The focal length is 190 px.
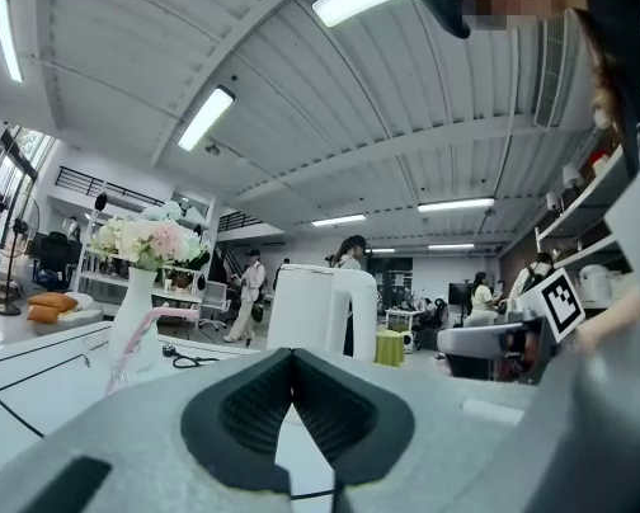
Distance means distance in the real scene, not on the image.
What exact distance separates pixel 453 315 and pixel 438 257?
189.2cm

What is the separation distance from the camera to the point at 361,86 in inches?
59.67

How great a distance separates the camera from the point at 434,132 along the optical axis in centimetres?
186.7

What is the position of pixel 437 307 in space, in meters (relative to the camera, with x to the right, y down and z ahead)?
(2.816, 1.205, 4.231)

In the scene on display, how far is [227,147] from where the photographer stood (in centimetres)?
240.9

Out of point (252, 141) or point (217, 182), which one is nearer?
point (252, 141)

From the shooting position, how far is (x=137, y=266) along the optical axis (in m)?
0.267

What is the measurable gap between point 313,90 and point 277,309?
2180mm

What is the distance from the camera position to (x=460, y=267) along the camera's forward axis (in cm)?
518.0

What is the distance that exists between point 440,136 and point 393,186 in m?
1.346

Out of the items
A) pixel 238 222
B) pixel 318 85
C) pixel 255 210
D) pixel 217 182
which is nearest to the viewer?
pixel 318 85

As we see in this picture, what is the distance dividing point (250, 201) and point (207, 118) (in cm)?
257.9

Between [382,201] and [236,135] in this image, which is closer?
[236,135]

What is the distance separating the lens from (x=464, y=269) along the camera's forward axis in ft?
16.873

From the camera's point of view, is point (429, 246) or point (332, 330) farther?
point (429, 246)

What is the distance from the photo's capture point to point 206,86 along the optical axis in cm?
140.2

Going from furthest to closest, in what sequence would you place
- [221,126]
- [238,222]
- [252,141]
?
[238,222]
[252,141]
[221,126]

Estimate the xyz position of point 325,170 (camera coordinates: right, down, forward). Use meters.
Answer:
(0.107, -1.285, 2.745)

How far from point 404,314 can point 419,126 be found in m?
3.429

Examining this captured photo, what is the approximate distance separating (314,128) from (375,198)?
200.3 cm

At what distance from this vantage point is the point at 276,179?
3.188 meters

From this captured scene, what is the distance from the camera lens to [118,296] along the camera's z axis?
7.918 ft

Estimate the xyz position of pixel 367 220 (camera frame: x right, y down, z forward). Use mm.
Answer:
(1190, -894, 4716)
